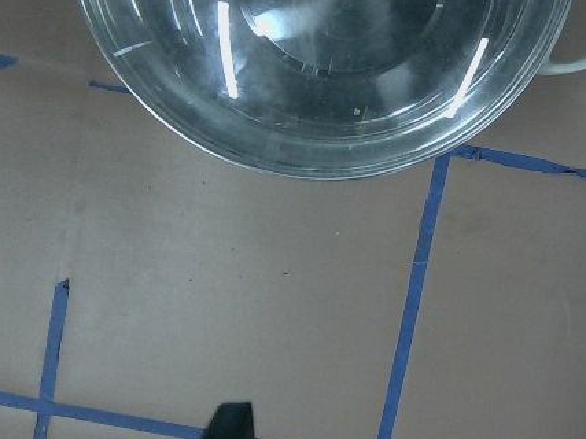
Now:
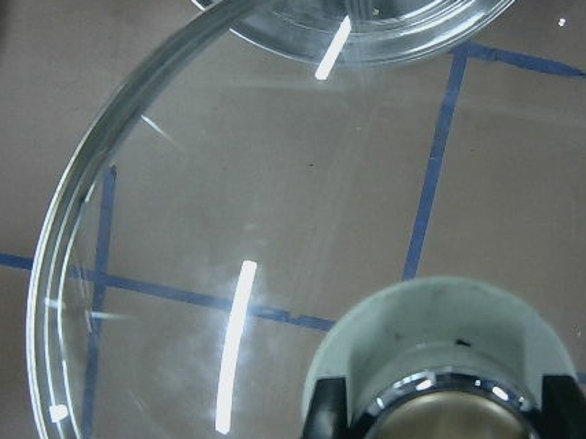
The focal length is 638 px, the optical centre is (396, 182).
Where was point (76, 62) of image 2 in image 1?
[31, 168]
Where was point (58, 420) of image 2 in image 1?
out of view
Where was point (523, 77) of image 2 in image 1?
[509, 176]
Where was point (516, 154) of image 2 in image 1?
[506, 256]
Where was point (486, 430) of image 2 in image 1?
out of view
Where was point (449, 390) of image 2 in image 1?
out of view
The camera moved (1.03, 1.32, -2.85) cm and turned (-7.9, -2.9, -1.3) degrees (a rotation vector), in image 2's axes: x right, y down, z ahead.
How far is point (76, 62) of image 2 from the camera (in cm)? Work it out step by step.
In image 1: (31, 168)
Lens distortion: small
Without the rotation = (31, 168) rotated by (7.9, 2.9, 1.3) degrees = (70, 73)
Shift in y = 73 - 62 = 11 px
Pixels from centre = 73 - 182 = -109 px
Depth = (focal length * move down - pixels from centre * move ahead) / shift = (638 * 1.32 - (-109) * (-2.85)) / 11 = (842.16 - 310.65) / 11 = 531.51 / 11 = 48.3 cm
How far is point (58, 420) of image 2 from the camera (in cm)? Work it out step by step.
In image 1: out of view, so can't triangulate
Depth by eye ≈ 19.1 cm
